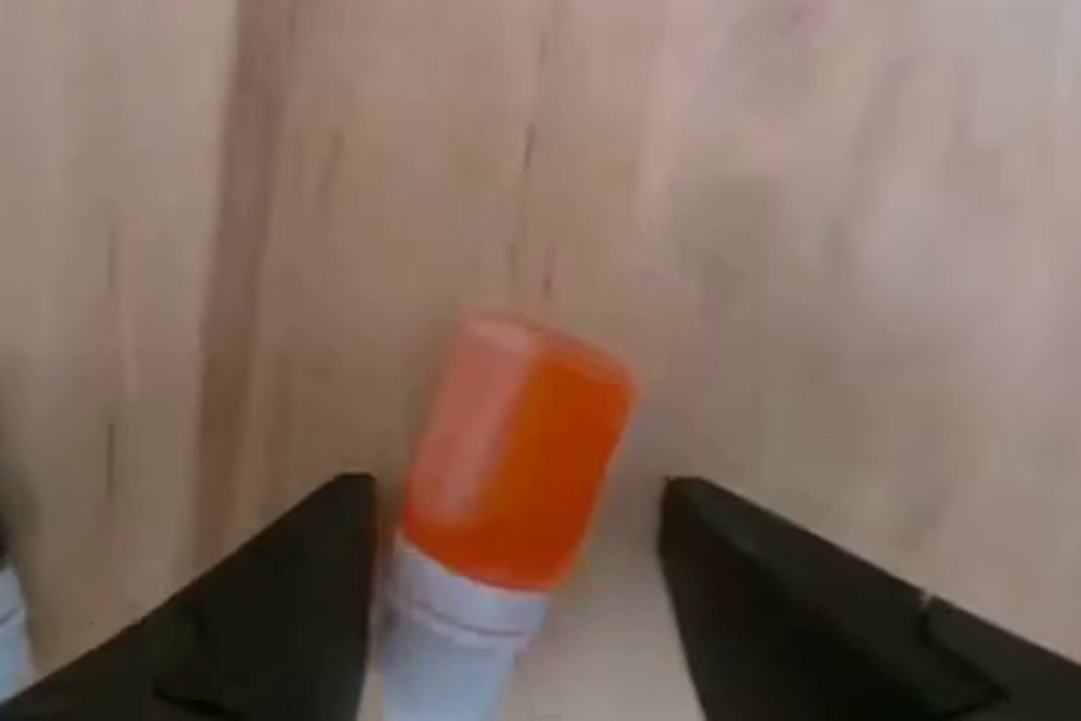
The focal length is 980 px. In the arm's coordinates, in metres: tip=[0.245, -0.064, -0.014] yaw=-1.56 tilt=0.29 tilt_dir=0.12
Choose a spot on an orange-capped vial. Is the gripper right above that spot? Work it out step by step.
Orange-capped vial: at (520, 440)
Where the gripper would land: (527, 526)
Offset right in the image: about -0.002 m
Offset up in the image: about 0.012 m
Image right, in the arm's axes = (cos(yaw), sin(yaw)) = (cos(-1.56), sin(-1.56)) = (0.011, -1.000)
Image up, in the arm's axes = (-sin(yaw), cos(yaw)) = (1.000, 0.011)
Move = offset right * image right + offset up * image up = -0.002 * (0.011, -1.000) + 0.012 * (1.000, 0.011) = (0.012, 0.002) m
Goal = tip + move = (0.245, -0.064) + (0.012, 0.002) = (0.257, -0.062) m
Distance to move = sqrt(0.012^2 + 0.002^2) = 0.012 m
Lined up (within 0.02 m)? 0.012 < 0.02, so yes
